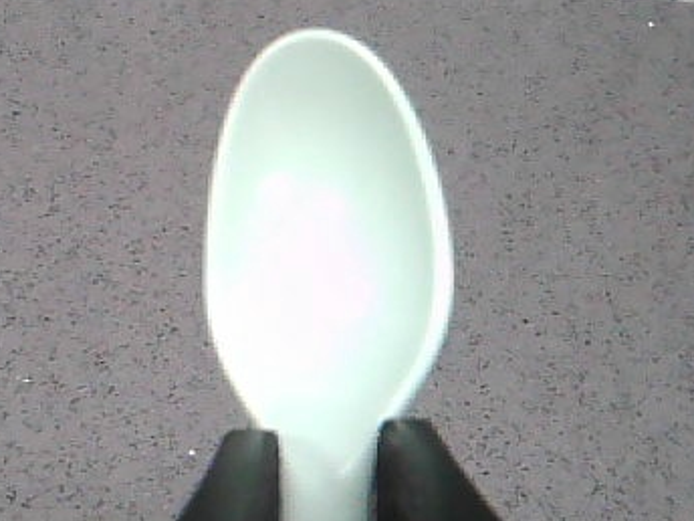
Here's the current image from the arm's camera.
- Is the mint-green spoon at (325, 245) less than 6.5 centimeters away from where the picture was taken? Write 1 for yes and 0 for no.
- 0
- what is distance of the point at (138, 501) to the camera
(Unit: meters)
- 0.387 meters
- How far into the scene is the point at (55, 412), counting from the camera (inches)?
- 15.9 inches
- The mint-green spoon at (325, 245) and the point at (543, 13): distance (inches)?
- 22.0 inches
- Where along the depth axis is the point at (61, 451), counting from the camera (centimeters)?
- 39.4 centimeters
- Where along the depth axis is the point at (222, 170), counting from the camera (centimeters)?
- 13.4 centimeters
